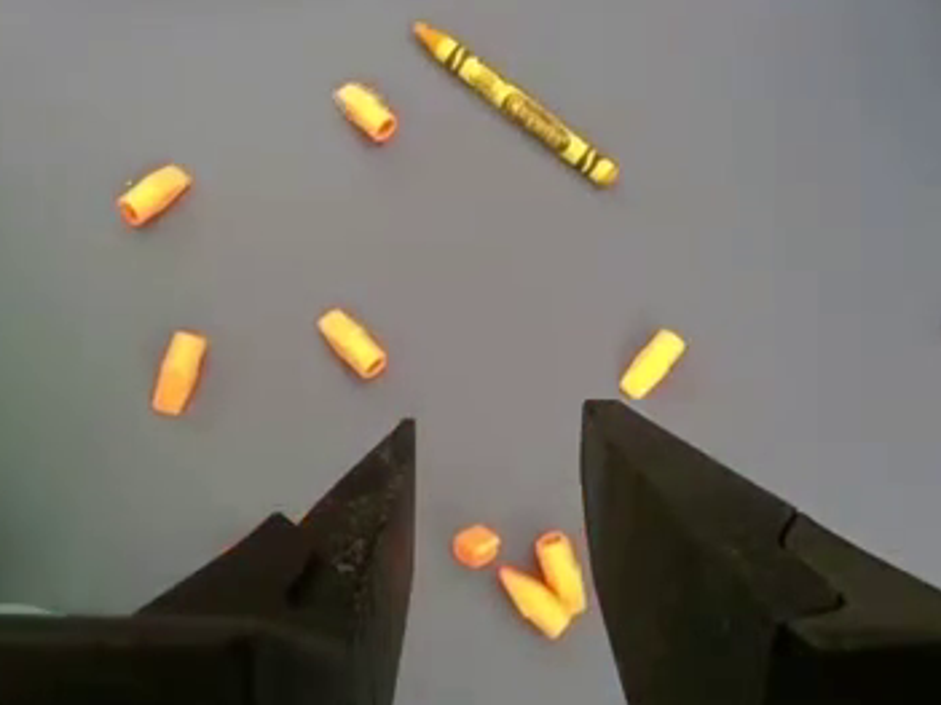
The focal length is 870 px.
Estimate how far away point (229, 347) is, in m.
0.280
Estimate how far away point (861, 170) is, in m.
0.341
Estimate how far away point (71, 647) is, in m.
0.035
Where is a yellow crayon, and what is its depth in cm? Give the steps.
Pixel: (451, 54)
Endpoints: (414, 25), (615, 181)
Size in pixels = √((615 - 414)² + (181 - 25)²) = 254 px
Actual size ≈ 9.4 cm
Depth = focal length × actual size / size in pixels = 870 × 9.4 / 254 = 32.2 cm
